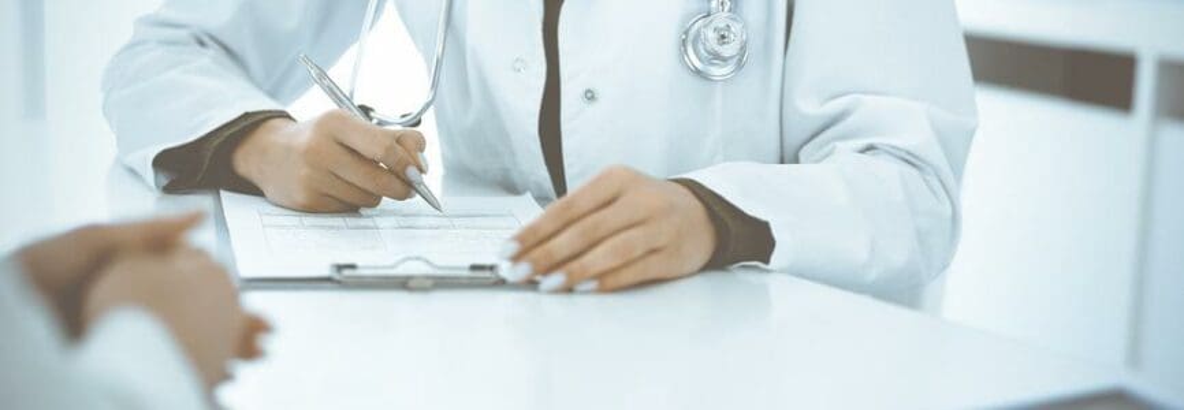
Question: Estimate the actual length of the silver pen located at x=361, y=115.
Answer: About 0.5 feet, I think.

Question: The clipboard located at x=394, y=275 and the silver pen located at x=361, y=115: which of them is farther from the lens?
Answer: the silver pen

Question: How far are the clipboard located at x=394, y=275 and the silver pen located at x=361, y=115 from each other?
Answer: Around 1.0 feet, point to point.

